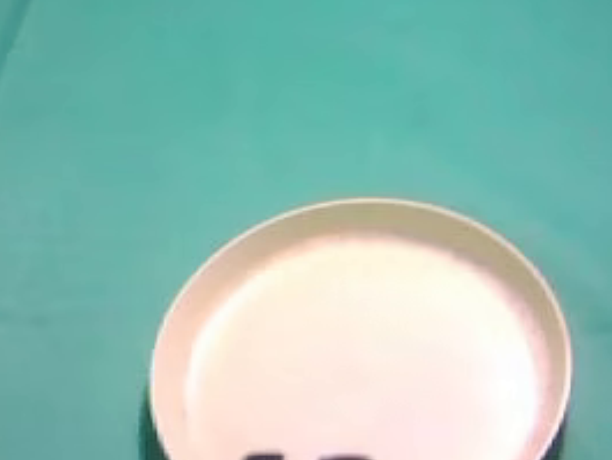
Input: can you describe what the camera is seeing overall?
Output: a round, pale, shallow dish-like object with a raised rim sits on a teal-green surface. its inside is brightly lit and looks empty, and two small dark tips poke in at the bottom edge, probably from the gripper.
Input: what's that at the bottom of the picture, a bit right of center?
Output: it's a round, pale dish or shallow container with a raised rim, cut off by the bottom edge.
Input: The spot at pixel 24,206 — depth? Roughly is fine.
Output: Seen from the camera, the spot at pixel 24,206 lies at a depth of 24 inches.
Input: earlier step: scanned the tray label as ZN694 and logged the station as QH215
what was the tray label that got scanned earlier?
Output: ZN694
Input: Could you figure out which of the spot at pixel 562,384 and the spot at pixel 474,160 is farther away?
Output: Comparing the spot at pixel 474,160 and the spot at pixel 562,384, the more distant object is the spot at pixel 474,160.
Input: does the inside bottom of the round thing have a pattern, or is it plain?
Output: plain, no pattern
